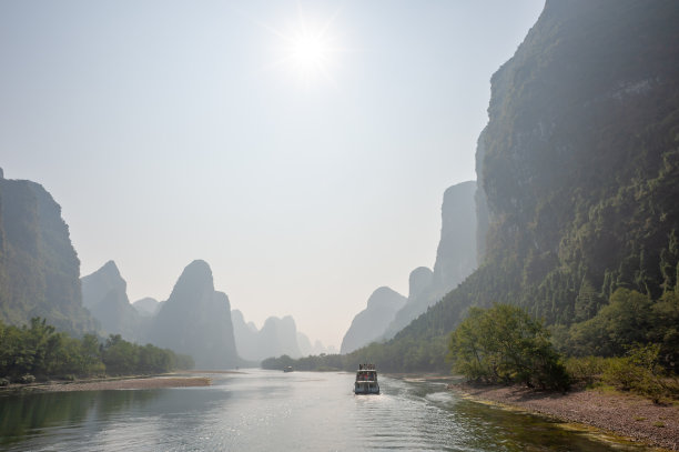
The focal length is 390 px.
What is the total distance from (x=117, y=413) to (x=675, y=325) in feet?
317

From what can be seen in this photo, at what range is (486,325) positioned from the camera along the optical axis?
71.8 meters

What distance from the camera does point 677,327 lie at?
2933 inches

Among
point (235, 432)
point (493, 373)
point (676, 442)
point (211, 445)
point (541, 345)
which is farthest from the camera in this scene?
point (493, 373)

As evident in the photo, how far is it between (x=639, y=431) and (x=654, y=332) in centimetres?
5706

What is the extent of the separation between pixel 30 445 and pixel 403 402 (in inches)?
1931

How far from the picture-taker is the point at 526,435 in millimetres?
33375

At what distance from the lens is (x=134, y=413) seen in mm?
52781

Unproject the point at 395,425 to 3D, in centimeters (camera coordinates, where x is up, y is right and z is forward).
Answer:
(-2110, 592, 4166)

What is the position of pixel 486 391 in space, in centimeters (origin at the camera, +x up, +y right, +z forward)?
(-3003, 2671, 7162)

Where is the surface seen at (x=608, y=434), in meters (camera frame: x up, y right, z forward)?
(-17.11, 22.07, 32.34)

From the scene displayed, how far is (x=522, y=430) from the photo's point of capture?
35.9m

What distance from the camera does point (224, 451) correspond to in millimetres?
31703

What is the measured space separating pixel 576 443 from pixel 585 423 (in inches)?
379

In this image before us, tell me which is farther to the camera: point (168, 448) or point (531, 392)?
point (531, 392)

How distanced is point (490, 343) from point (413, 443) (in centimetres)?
4296

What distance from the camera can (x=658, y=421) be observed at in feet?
110

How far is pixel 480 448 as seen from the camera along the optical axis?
98.0ft

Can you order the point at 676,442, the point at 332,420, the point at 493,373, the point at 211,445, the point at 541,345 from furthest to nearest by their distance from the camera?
the point at 493,373
the point at 541,345
the point at 332,420
the point at 211,445
the point at 676,442

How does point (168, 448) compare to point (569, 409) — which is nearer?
point (168, 448)

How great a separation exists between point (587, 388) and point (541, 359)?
652cm

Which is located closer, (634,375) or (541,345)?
(634,375)

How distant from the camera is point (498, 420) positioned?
42.1 meters
